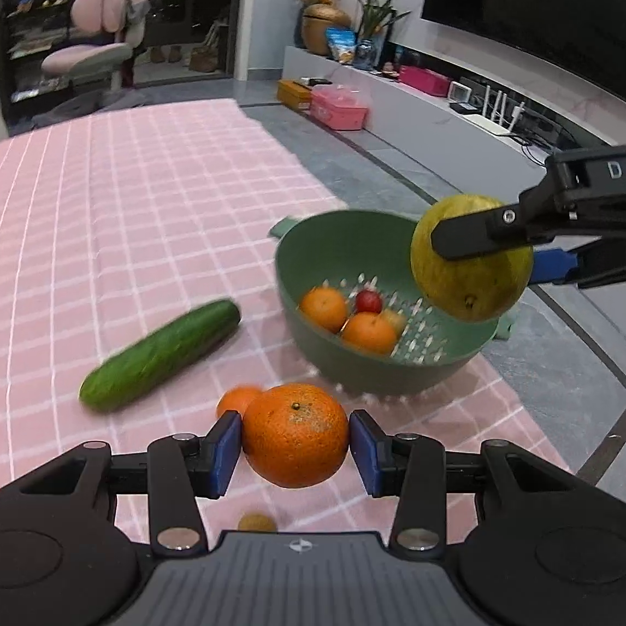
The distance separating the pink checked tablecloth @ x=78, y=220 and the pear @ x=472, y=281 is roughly 19.5 inches.
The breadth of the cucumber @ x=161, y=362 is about 1.6 inches.
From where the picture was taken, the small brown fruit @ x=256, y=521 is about 9.7 inches away.
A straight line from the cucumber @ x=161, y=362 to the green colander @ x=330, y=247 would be 7.9 inches long.
